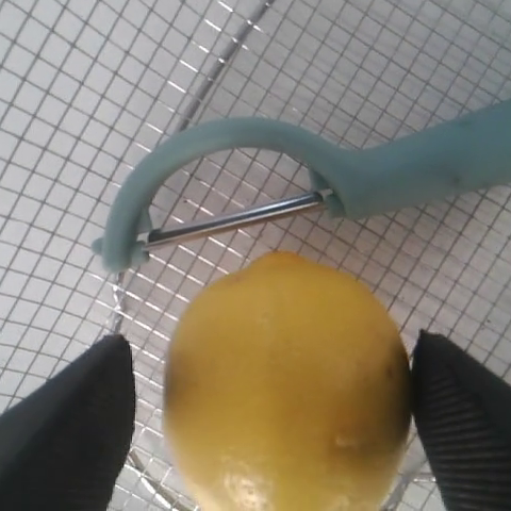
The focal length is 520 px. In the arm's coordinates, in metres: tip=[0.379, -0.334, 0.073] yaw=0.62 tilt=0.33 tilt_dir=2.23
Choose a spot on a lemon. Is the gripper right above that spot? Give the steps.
Lemon: at (289, 383)
Where the gripper would land: (274, 371)
Error right in the image ≈ 0.002 m
Error up in the image ≈ 0.003 m
Image right, in the arm's axes = (cos(yaw), sin(yaw)) = (cos(0.62), sin(0.62)) = (0.814, 0.581)
Image up, in the arm's axes = (-sin(yaw), cos(yaw)) = (-0.581, 0.814)
Move = error right × image right + error up × image up = 0.002 × (0.814, 0.581) + 0.003 × (-0.581, 0.814) = (0.000, 0.004) m
Goal = tip + move = (0.379, -0.334) + (0.000, 0.004) = (0.379, -0.330) m
Distance to move = √(0.000² + 0.004²) = 0.004 m
Lined up (within 0.02 m)? 0.004 < 0.02, so yes
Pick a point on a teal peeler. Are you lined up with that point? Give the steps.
Teal peeler: at (440, 160)
Where the gripper would land: (274, 371)
Error right in the image ≈ 0.041 m
Error up in the image ≈ 0.049 m
Image right, in the arm's axes = (cos(yaw), sin(yaw)) = (cos(0.62), sin(0.62)) = (0.814, 0.581)
Image up, in the arm's axes = (-sin(yaw), cos(yaw)) = (-0.581, 0.814)
Move = error right × image right + error up × image up = 0.041 × (0.814, 0.581) + 0.049 × (-0.581, 0.814) = (0.005, 0.064) m
Goal = tip + move = (0.379, -0.334) + (0.005, 0.064) = (0.384, -0.270) m
Distance to move = √(0.005² + 0.064²) = 0.064 m
Lined up (within 0.02 m)? 0.064 ≥ 0.02, so no
